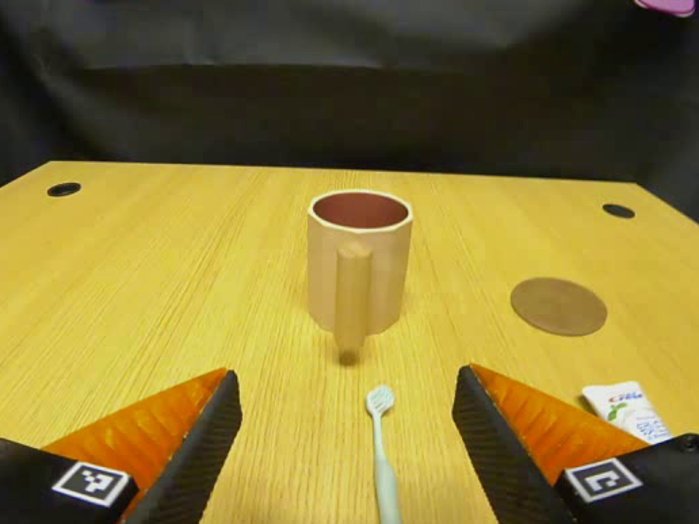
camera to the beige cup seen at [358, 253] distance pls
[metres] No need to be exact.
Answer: Looks like 0.26 metres.
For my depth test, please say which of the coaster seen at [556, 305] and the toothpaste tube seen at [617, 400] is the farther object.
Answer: The farther one is the coaster.
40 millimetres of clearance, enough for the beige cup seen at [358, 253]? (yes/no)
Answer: no
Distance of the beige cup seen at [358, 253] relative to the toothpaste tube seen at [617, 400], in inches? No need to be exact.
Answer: Roughly 8 inches in a straight line.
